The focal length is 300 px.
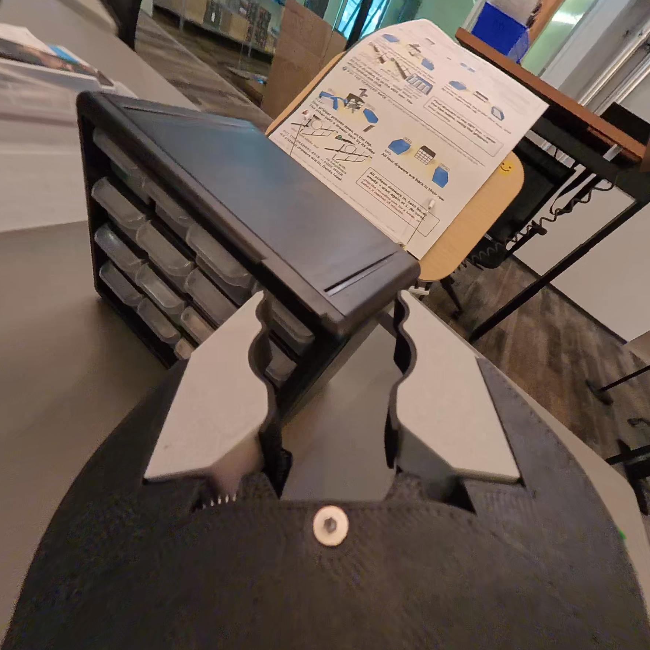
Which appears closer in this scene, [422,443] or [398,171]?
[422,443]

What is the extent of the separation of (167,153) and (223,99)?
143.68 inches

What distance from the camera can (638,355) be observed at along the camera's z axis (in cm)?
373.8

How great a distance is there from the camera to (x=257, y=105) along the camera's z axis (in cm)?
339.2

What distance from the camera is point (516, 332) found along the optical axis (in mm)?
2523

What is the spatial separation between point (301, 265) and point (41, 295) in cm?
31.9

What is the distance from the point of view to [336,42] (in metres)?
2.692

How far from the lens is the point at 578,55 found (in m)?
2.576

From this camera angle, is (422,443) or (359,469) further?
(359,469)

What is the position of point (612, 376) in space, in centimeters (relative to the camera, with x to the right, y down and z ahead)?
(289.4, 50.5, 287.0)

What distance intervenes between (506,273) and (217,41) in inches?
206.52

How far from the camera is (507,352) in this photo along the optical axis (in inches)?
87.01

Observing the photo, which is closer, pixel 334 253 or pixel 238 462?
pixel 238 462

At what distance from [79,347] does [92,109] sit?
21.8cm

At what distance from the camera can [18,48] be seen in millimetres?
549

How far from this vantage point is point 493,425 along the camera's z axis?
2.76 inches

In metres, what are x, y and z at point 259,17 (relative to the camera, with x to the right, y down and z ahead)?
(-0.969, -4.696, 4.479)
